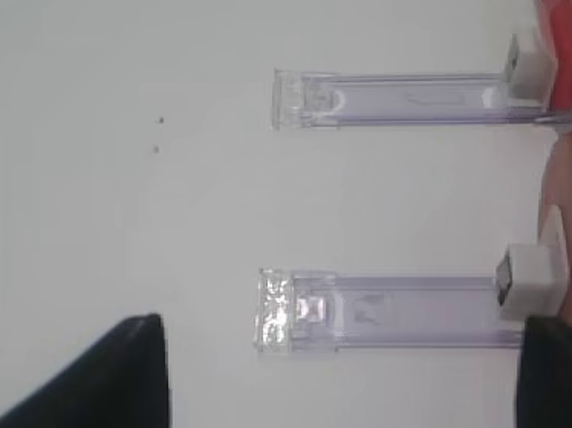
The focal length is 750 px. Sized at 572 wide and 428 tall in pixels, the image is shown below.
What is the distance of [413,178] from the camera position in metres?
0.375

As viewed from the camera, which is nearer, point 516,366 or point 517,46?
point 516,366

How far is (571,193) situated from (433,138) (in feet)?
0.401

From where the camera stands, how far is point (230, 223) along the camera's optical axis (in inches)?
14.60

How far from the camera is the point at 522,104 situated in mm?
390

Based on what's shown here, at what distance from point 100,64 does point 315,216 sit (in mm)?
166

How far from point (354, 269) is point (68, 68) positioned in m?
0.212

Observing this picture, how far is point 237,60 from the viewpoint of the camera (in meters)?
0.431

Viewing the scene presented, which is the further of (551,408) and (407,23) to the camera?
(407,23)

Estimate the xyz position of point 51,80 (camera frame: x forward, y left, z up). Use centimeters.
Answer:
(43.6, 13.3, 7.7)

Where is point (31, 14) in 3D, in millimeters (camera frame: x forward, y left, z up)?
(468, 156, 123)

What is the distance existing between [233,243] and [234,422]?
0.086 meters

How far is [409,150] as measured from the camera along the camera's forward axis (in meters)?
0.385

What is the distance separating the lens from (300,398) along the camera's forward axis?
321mm

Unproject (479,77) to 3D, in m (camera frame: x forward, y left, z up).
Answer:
(0.407, -0.107, 0.076)

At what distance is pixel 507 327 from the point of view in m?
0.325

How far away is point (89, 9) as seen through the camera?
466 millimetres

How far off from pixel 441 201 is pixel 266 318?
0.339 feet

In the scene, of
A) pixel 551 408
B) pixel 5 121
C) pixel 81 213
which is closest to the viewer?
pixel 551 408

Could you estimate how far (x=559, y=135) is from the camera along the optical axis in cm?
38.3

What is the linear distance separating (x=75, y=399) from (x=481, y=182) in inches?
12.03

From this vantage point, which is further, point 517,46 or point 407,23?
point 407,23

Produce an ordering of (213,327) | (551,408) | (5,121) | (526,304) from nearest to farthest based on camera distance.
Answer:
(551,408) → (526,304) → (213,327) → (5,121)
